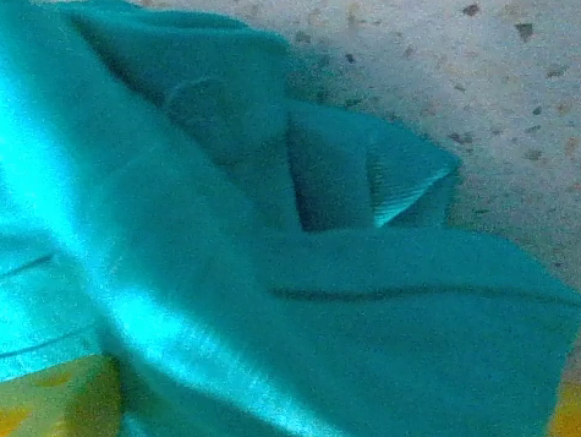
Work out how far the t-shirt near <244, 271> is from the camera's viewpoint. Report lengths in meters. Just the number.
0.071
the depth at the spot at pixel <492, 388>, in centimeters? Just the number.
6.6
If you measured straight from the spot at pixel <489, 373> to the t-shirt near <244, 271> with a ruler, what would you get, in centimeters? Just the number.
3.7
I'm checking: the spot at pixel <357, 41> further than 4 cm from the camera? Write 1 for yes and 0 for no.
1
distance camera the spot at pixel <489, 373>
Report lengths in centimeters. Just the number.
6.7
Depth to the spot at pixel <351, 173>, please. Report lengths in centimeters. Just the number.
8.1
